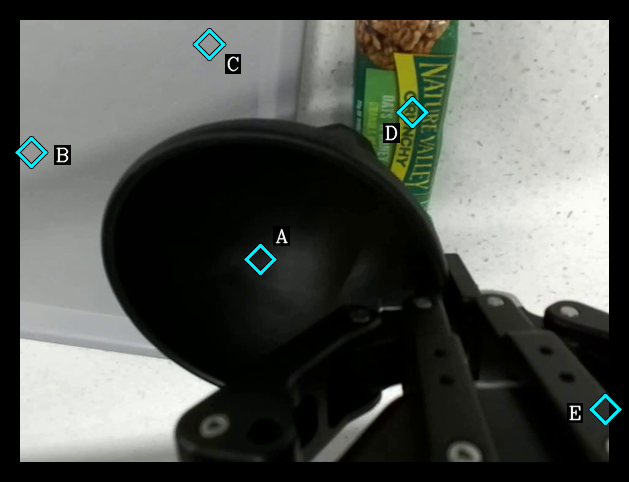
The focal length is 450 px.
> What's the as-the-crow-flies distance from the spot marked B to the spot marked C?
Approx. 4.8 inches
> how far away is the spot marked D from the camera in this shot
Approx. 7.5 inches
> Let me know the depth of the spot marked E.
Approx. 2.9 inches
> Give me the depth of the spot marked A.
Approx. 7.7 inches
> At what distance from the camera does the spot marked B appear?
Approx. 9.9 inches
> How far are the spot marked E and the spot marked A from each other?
Approx. 5.7 inches
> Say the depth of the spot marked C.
Approx. 8.1 inches
